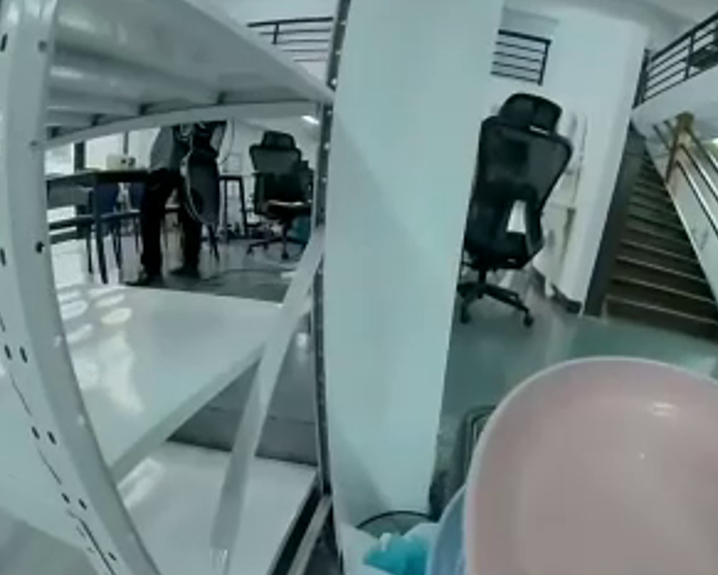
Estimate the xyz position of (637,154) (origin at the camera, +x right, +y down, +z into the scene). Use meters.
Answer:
(1.671, -0.985, 2.019)

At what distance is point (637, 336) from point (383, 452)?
81.46 inches

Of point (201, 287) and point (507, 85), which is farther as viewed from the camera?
point (507, 85)

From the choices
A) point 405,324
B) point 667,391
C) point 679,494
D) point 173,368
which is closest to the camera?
point 679,494

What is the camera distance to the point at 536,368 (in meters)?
1.38

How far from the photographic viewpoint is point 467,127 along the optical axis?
659mm

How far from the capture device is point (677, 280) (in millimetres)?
2443

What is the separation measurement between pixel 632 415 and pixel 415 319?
497 millimetres

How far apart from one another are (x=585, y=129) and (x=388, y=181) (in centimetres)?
276.6

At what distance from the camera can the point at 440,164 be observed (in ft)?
1.90

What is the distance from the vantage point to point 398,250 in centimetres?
59.8

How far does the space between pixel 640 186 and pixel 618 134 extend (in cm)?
200.7

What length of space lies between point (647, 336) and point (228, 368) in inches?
95.45

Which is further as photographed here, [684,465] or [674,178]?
[674,178]

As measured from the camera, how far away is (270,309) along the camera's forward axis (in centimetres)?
77.6

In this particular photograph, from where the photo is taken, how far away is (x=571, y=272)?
2.41m

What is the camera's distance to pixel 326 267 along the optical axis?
62.2 centimetres

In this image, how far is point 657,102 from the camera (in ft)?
13.13

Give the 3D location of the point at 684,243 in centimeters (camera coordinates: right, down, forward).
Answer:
(297.8, -65.0, 278.5)

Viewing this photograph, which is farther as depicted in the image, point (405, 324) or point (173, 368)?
point (405, 324)

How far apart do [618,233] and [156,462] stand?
268.1 cm

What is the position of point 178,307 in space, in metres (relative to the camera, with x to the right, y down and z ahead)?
(-0.368, 0.026, 0.789)

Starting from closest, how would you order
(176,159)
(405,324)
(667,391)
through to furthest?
(667,391)
(405,324)
(176,159)
